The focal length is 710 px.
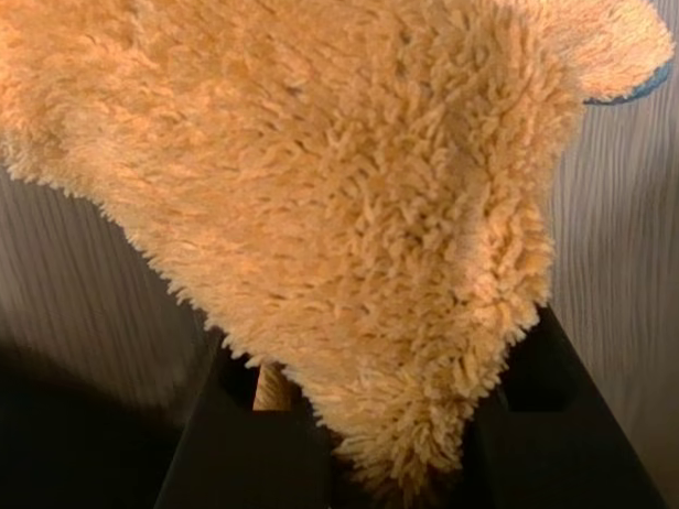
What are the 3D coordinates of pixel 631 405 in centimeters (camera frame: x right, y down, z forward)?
(23.8, 12.4, 60.0)

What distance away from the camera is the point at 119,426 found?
21.20 inches

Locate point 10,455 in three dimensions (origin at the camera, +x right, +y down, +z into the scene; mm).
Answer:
(-198, 119, 418)

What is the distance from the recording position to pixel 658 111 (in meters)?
0.46

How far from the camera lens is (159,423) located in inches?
22.57

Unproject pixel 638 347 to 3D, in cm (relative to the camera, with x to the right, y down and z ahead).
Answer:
(23.1, 7.1, 56.5)

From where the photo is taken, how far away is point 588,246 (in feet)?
1.68

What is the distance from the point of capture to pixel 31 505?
14.78 inches

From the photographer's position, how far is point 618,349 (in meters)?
0.56

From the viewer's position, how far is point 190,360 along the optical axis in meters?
0.55

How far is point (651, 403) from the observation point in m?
0.60

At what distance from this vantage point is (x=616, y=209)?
1.635 ft
